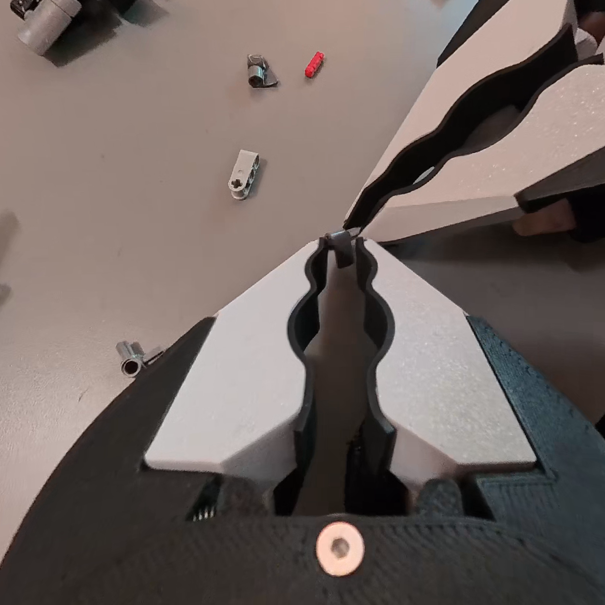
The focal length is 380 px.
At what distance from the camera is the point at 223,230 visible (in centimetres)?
17.4

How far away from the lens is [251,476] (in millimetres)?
70

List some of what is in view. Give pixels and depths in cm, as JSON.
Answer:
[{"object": "table", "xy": [133, 132], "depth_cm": 18.9}]

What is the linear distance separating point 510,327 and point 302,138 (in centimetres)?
13.1

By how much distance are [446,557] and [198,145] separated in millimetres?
187

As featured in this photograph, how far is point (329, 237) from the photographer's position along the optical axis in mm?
153

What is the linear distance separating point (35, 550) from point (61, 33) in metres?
0.236

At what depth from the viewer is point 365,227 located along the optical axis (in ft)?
0.482

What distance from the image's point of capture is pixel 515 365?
7.7 centimetres

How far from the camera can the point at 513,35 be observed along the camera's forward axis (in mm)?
108

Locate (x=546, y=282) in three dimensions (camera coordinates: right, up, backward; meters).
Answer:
(0.110, 0.010, -0.160)

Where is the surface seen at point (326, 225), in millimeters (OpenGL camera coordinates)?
(13, 36, -173)

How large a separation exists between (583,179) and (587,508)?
0.267 ft

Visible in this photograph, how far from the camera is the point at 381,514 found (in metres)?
0.141

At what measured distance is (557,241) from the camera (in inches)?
6.50
